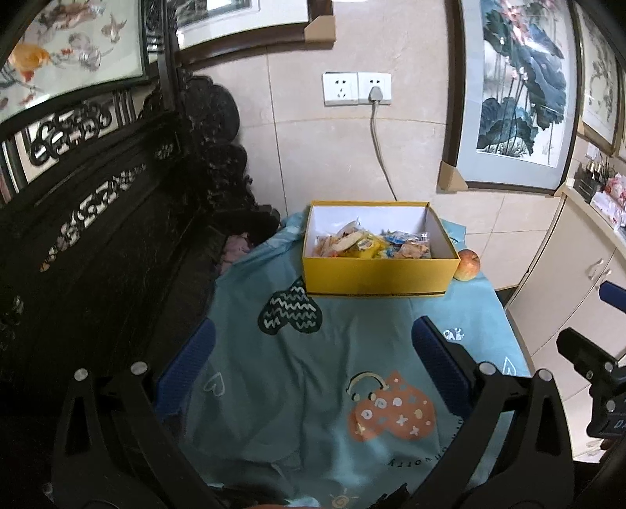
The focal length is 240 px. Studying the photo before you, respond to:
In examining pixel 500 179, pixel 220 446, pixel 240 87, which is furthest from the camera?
pixel 500 179

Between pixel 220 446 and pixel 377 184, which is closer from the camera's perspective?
pixel 220 446

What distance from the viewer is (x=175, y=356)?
2.90 inches

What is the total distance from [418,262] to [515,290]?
47.82 inches

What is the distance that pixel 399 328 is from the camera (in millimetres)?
452

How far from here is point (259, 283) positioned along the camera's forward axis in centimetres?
56.6

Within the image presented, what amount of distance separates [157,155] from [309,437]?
57.5 centimetres

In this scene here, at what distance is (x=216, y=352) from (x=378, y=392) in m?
0.314

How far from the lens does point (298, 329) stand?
0.470 m

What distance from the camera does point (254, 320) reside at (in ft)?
1.608

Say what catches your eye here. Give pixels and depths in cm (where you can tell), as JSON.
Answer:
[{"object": "red-yellow apple", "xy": [468, 266], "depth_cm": 48.3}, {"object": "yellow box", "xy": [378, 275], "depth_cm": 46.4}, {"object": "teal tablecloth", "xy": [313, 372], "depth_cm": 39.6}, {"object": "plugged socket", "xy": [374, 92], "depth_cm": 48.0}, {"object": "dark carved wooden bench", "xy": [98, 235]}]

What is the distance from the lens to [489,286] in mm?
492

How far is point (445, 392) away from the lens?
73 millimetres

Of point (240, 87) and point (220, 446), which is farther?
point (240, 87)

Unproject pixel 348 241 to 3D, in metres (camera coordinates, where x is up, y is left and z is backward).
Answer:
(0.017, -0.080, -0.531)

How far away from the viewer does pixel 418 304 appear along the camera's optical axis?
0.490 metres

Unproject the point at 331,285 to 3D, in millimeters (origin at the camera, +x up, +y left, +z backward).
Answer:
(-75, -41, -499)

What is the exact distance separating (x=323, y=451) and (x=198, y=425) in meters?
0.213
